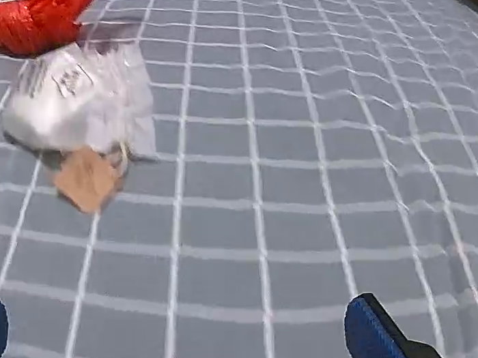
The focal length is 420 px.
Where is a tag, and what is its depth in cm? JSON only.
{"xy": [87, 180], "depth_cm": 26.1}
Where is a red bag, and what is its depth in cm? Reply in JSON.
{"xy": [39, 10], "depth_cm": 33.5}
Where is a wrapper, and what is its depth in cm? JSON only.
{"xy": [80, 101], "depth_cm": 28.4}
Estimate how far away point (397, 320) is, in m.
0.200
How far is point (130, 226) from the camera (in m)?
0.246
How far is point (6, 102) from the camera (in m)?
0.320
